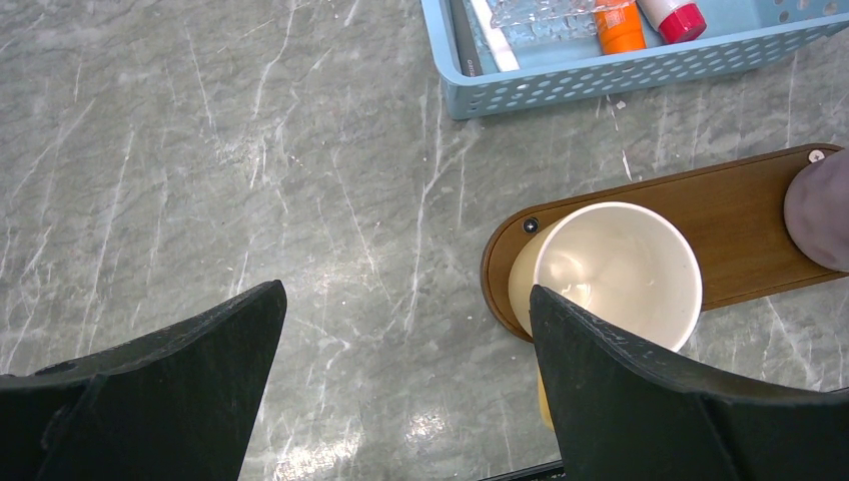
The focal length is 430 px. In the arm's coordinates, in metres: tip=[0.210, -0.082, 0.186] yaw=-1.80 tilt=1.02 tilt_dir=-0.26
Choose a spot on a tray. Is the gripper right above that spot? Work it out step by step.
Tray: at (720, 200)
Where the gripper would land: (402, 296)
Error right in the picture: about 0.231 m
Error up in the picture: about 0.072 m
Picture right, in the arm's axes = (cos(yaw), sin(yaw)) = (cos(-1.80), sin(-1.80)) = (-0.227, -0.974)
Picture up, in the arm's axes = (-sin(yaw), cos(yaw)) = (0.974, -0.227)
Move = error right * picture right + error up * picture up = 0.231 * (-0.227, -0.974) + 0.072 * (0.974, -0.227) = (0.018, -0.241) m
Goal = tip + move = (0.210, -0.082) + (0.018, -0.241) = (0.228, -0.323) m
Length of the move = sqrt(0.018^2 + (-0.241)^2) = 0.242 m
Lined up (within 0.02 m)? 0.242 >= 0.02, so no
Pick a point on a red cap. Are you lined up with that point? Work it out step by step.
Red cap: at (682, 25)
Where the gripper would land: (402, 296)
Error right in the picture: about 0.204 m
Error up in the picture: about 0.204 m
Picture right, in the arm's axes = (cos(yaw), sin(yaw)) = (cos(-1.80), sin(-1.80)) = (-0.227, -0.974)
Picture up, in the arm's axes = (-sin(yaw), cos(yaw)) = (0.974, -0.227)
Move = error right * picture right + error up * picture up = 0.204 * (-0.227, -0.974) + 0.204 * (0.974, -0.227) = (0.152, -0.245) m
Goal = tip + move = (0.210, -0.082) + (0.152, -0.245) = (0.362, -0.327) m
Length of the move = sqrt(0.152^2 + (-0.245)^2) = 0.288 m
Lined up (within 0.02 m)? 0.288 >= 0.02, so no
